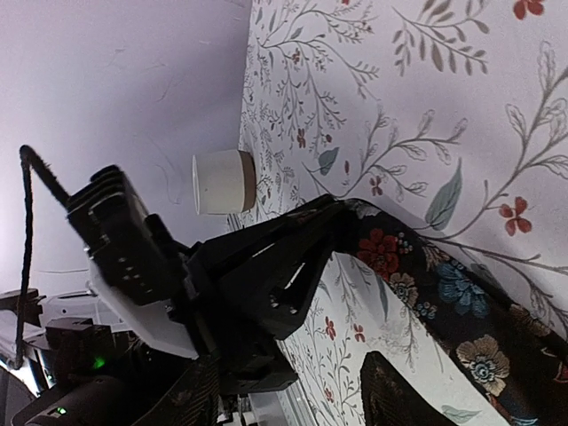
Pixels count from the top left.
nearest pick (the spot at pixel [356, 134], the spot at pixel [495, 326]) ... the spot at pixel [495, 326]
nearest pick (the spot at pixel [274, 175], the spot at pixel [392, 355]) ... the spot at pixel [392, 355]
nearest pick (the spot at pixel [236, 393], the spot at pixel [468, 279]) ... the spot at pixel [468, 279]
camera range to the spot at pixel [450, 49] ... 0.102 meters
